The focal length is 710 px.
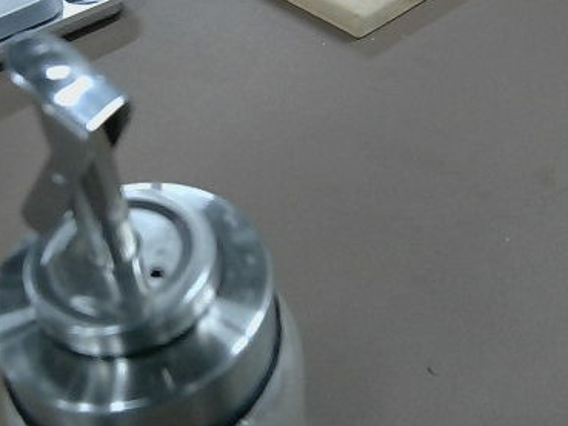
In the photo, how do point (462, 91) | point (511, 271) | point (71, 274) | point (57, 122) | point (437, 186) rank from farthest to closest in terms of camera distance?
point (462, 91) > point (437, 186) > point (511, 271) > point (71, 274) > point (57, 122)

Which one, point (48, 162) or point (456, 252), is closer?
point (48, 162)

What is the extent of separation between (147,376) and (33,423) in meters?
0.022

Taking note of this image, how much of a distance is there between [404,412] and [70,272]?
199mm

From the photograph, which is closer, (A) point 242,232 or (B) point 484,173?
(A) point 242,232

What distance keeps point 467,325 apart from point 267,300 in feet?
0.675

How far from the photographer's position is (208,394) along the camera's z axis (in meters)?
0.115

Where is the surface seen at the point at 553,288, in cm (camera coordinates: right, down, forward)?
(11.5, 3.2, 32.0)

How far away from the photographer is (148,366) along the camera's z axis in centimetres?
11.2

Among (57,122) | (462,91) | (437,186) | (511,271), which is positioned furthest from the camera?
(462,91)

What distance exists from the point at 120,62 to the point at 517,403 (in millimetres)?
304

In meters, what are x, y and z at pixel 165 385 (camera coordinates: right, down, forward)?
(-0.019, 0.027, 0.112)

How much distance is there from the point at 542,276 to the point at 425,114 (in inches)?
4.57

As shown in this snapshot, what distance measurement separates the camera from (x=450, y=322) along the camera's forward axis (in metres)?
0.310

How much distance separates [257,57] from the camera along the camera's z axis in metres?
0.443

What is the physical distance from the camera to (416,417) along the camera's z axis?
0.282 m

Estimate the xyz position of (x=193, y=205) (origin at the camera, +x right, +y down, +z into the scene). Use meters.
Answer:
(-0.016, -0.001, 0.127)

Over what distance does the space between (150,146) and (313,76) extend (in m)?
0.109

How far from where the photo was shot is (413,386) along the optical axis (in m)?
0.291

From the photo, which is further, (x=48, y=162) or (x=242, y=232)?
(x=242, y=232)

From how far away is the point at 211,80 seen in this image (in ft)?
1.408

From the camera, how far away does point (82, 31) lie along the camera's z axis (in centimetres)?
47.3

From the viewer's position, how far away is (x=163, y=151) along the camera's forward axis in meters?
0.388
